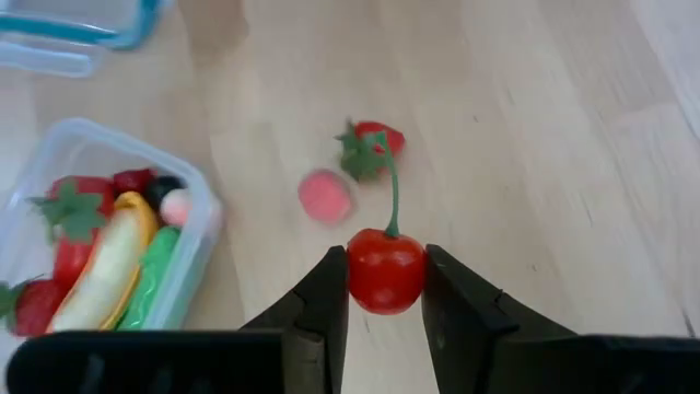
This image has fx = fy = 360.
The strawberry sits 0.20 m from the camera.
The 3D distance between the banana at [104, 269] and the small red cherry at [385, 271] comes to 0.20 m.
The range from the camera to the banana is 0.21 m.
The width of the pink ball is 0.03 m.
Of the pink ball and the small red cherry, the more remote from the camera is the pink ball.
